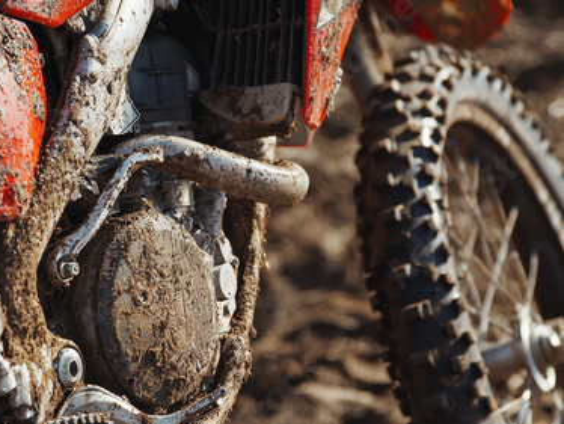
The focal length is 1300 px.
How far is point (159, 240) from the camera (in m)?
1.03
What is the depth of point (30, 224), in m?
0.94
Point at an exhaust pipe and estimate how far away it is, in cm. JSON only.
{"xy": [226, 169], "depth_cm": 107.3}
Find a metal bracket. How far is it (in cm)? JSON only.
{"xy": [95, 219], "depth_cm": 98.0}
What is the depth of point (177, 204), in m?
1.10
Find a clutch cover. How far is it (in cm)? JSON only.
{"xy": [147, 310], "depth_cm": 101.8}
